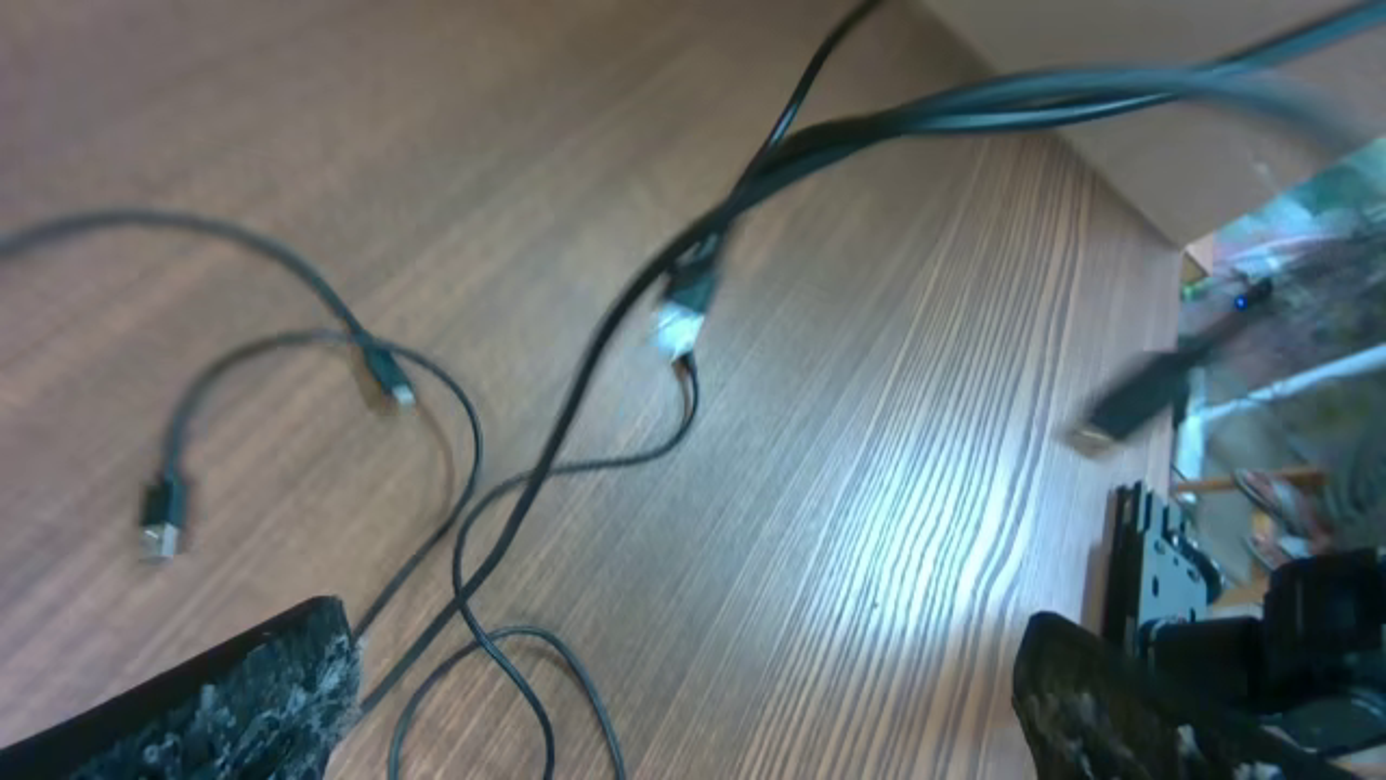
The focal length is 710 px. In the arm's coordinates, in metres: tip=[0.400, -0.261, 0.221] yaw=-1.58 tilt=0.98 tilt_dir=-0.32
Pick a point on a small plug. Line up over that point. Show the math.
Small plug: pixel (165, 490)
Going straight down, the gripper lands at: (449, 700)
Gap right in the picture ~ -0.119 m
Gap up in the picture ~ 0.071 m
Picture right, in the arm's axes = (cos(yaw), sin(yaw)) = (cos(-1.58), sin(-1.58)) = (-0.009, -1.000)
Picture up, in the arm's axes = (-sin(yaw), cos(yaw)) = (1.000, -0.009)
Move = gap right * picture right + gap up * picture up = -0.119 * (-0.009, -1.000) + 0.071 * (1.000, -0.009) = (0.072, 0.118) m
New position = tip + move = (0.400, -0.261) + (0.072, 0.118) = (0.472, -0.143) m
Distance to move = sqrt(0.072**2 + 0.118**2) = 0.138 m
Lined up before the move (within 0.02 m)? 0.138 >= 0.02, so no
